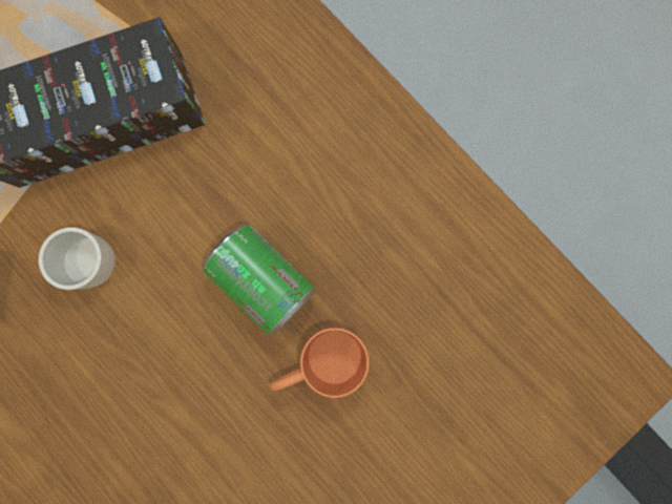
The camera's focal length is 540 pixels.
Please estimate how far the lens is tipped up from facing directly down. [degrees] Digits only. 5
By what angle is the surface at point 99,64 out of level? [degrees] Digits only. 0
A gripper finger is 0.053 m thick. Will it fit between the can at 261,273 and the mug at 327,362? no
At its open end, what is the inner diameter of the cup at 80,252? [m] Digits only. 0.060
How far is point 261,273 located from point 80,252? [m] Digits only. 0.237
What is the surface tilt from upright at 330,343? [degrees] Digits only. 90
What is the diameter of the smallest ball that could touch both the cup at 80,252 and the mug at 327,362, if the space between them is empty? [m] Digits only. 0.226
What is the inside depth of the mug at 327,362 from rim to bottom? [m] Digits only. 0.059
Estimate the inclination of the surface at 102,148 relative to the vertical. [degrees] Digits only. 0
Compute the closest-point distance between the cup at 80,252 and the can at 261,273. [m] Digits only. 0.111
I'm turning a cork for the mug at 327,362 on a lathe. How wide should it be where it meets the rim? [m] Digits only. 0.068
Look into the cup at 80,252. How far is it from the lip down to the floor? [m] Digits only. 0.044
